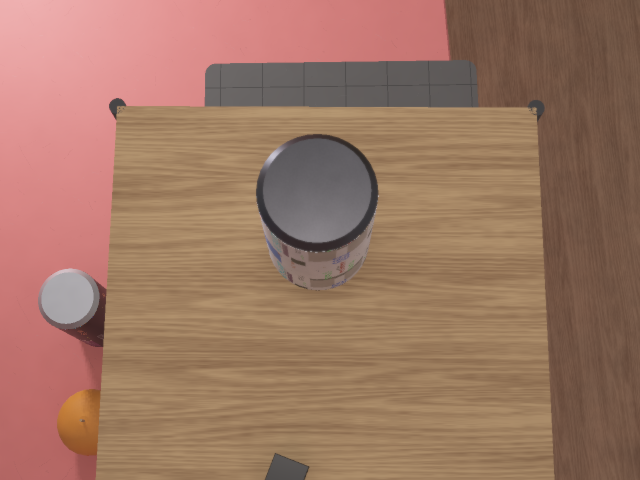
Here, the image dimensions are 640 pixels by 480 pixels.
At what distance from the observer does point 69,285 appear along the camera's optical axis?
83.3cm

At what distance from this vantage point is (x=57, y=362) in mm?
952

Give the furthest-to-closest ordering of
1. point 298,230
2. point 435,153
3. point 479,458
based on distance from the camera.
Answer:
point 435,153
point 479,458
point 298,230

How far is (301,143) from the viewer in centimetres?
52.3

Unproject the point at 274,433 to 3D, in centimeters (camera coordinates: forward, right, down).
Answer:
(60.7, -2.9, 12.2)

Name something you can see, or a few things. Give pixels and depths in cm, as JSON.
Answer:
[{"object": "can", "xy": [317, 209], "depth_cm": 51.4}]

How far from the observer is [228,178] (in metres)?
0.65

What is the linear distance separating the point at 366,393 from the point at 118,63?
557mm

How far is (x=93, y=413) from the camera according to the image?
88.5cm

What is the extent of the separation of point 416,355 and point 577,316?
124.7 cm

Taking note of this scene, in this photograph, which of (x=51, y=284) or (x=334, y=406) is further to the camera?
(x=51, y=284)

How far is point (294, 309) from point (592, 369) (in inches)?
49.95

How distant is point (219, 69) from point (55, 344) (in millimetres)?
330

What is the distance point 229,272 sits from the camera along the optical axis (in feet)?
2.07

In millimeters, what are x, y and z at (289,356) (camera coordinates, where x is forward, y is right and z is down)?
(618, -20, 75)

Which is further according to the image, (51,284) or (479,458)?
(51,284)

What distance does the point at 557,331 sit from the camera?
1.78 meters

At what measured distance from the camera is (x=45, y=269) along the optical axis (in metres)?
0.97
